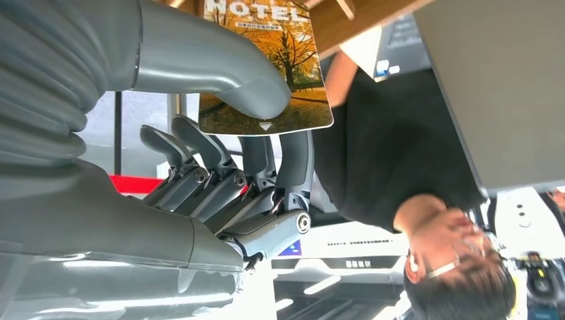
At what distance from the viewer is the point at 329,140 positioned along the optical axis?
0.766 meters

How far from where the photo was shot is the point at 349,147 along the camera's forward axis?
2.417ft

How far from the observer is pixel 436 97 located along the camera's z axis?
0.687 meters

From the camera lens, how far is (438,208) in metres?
0.633

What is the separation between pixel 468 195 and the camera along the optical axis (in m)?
0.650

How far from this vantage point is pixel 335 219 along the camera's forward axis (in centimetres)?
112.1
